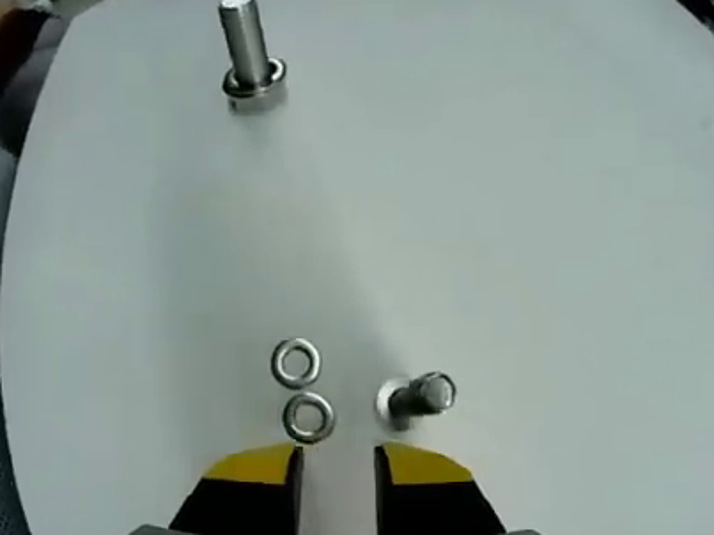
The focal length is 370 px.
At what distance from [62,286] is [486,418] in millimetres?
207

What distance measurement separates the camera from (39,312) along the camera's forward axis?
141mm

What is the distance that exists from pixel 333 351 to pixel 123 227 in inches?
4.84

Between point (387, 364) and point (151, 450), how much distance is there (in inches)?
4.00

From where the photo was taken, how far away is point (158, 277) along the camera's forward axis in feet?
0.494

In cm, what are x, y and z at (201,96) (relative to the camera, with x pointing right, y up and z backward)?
(-9.4, 10.8, -20.1)

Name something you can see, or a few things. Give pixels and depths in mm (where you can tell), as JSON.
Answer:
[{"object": "taller stud", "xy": [245, 45], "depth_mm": 158}, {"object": "short threaded stud", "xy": [420, 395]}, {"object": "white table", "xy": [580, 178], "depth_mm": 180}]

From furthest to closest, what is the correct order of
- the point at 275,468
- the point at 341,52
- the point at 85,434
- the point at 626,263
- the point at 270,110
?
the point at 341,52
the point at 270,110
the point at 626,263
the point at 85,434
the point at 275,468

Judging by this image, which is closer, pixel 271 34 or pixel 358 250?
pixel 358 250

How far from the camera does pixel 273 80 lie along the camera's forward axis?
181 mm

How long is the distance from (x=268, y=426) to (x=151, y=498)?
61mm

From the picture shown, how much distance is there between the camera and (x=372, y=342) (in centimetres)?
14.2

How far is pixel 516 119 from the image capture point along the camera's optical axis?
0.644 feet

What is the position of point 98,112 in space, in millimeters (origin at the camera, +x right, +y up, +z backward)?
(-179, 113, -201)

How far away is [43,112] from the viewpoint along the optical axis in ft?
0.688

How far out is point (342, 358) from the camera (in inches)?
5.47

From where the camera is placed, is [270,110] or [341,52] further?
[341,52]

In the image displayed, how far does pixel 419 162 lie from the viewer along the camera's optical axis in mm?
179
